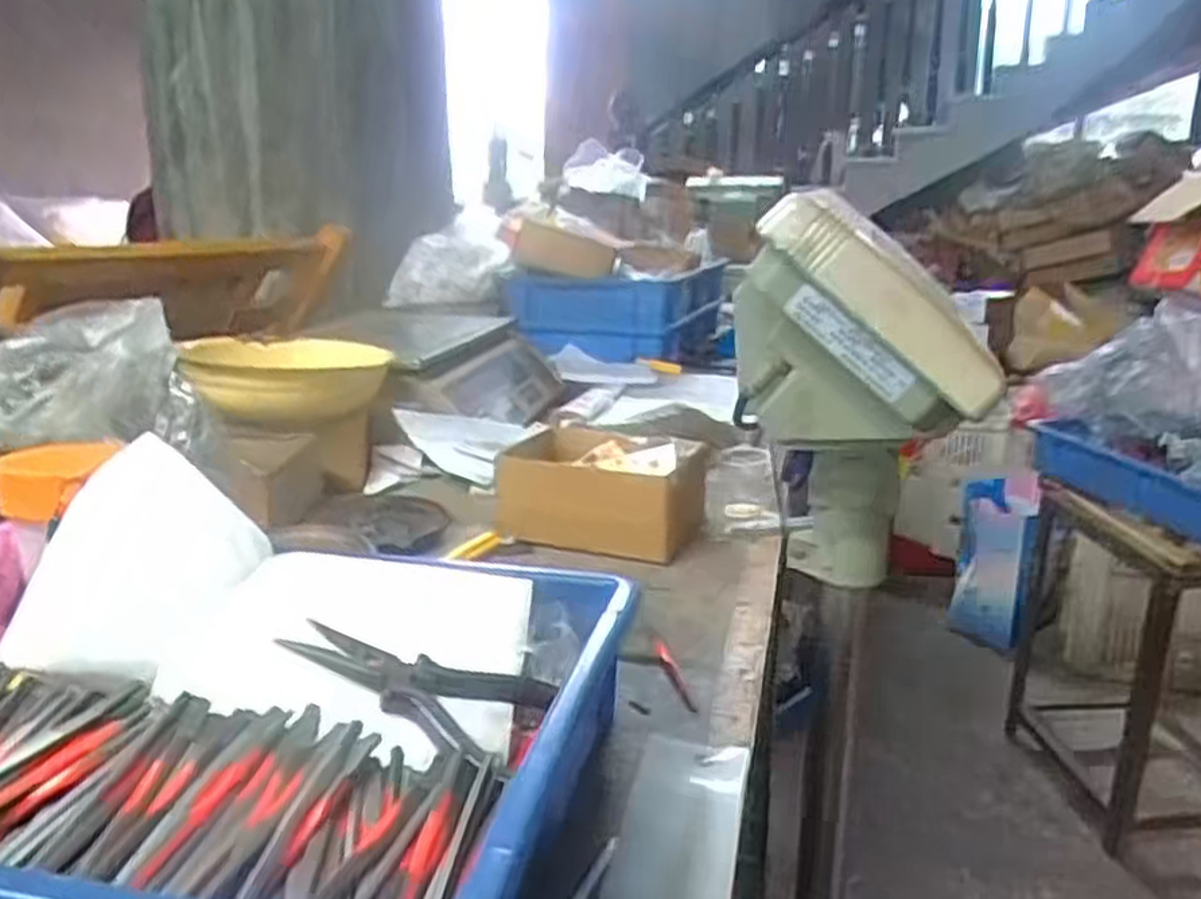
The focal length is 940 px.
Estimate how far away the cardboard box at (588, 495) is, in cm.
76.2
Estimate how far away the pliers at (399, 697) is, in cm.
47.8
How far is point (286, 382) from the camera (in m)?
0.86
